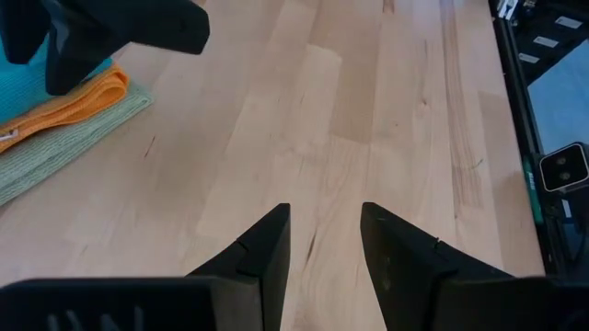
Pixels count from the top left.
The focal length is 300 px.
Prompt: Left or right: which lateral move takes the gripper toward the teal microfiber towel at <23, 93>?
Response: Left

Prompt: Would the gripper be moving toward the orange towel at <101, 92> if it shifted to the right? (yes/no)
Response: No

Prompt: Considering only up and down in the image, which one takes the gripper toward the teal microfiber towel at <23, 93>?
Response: Up

